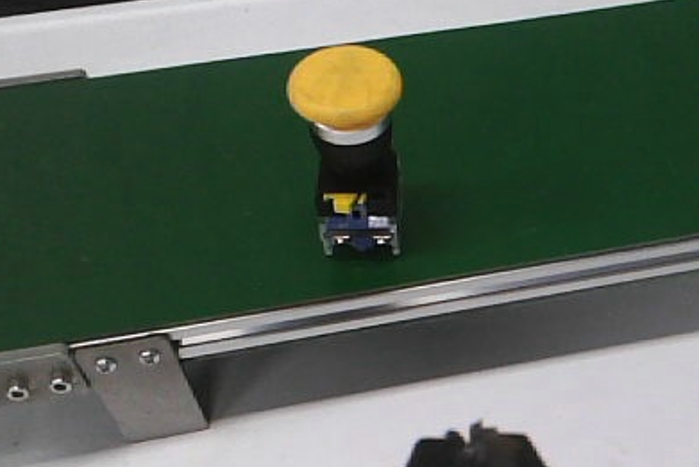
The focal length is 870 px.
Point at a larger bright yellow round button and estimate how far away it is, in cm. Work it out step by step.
Position in the image: (344, 86)
Endpoints: (286, 87), (401, 87)
Apparent size = 401 − 286 = 115 px
Physical size ≈ 3.8 cm
Depth = focal length × physical size ÷ apparent size = 870 × 3.8 ÷ 115 = 28.7 cm
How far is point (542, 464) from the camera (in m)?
0.106
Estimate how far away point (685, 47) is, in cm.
41.8
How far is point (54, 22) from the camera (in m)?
0.538
